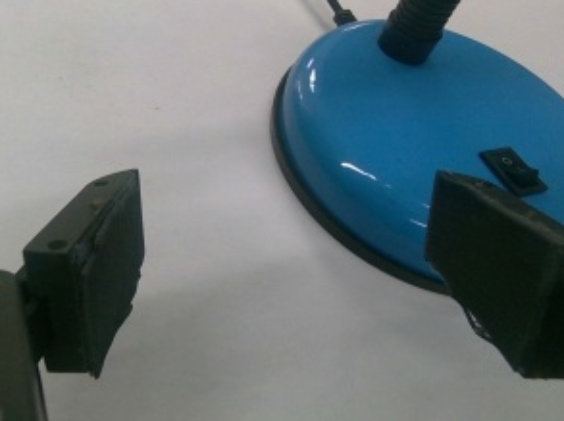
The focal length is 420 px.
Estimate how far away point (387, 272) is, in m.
0.143
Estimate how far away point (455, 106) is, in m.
0.166
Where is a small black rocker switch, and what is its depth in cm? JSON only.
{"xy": [514, 170], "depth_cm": 14.6}
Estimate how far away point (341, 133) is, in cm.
14.8
